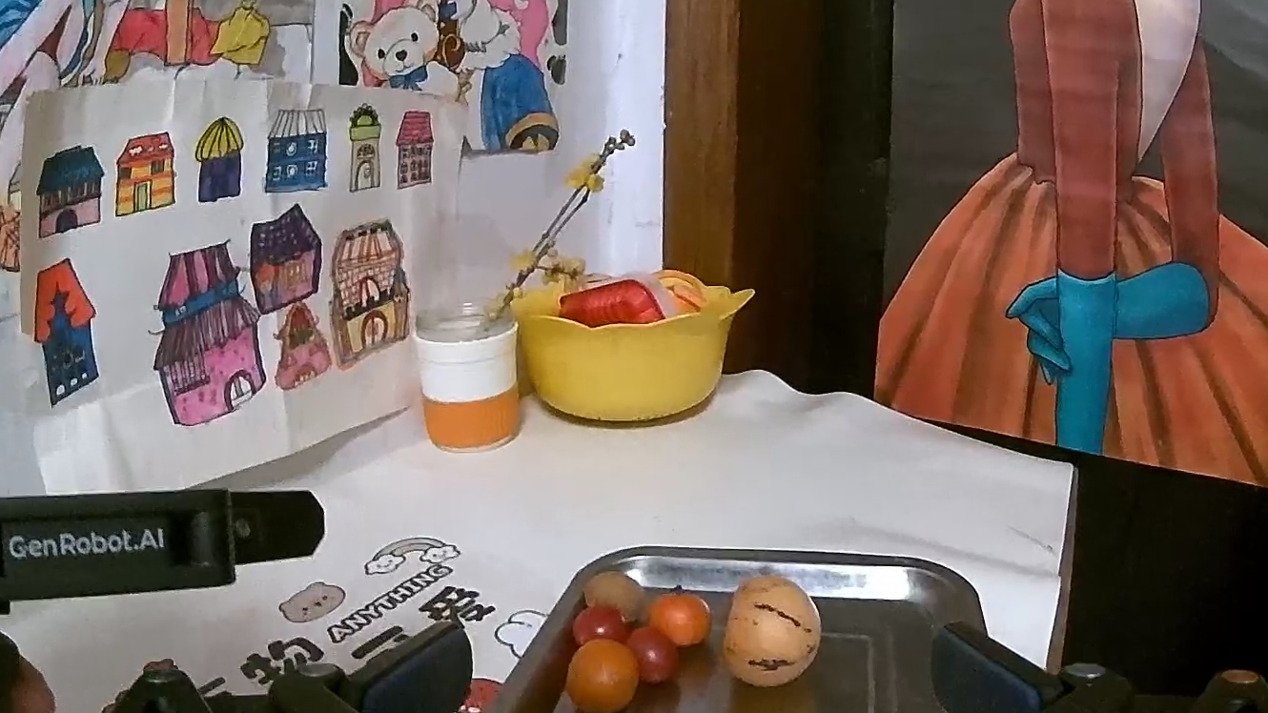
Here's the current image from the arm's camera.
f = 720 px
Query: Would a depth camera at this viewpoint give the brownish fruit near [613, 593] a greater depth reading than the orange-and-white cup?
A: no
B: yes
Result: A
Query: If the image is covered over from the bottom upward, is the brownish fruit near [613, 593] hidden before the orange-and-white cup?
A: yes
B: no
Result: A
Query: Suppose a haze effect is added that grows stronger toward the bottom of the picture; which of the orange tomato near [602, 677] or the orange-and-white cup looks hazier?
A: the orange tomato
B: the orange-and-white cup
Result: A
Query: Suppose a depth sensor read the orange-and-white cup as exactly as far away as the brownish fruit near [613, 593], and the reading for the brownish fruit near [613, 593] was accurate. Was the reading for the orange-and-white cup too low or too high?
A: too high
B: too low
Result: B
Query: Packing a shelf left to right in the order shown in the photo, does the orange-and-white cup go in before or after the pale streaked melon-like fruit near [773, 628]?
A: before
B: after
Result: A
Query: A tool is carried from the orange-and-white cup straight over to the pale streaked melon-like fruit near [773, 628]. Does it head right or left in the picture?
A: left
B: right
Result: B
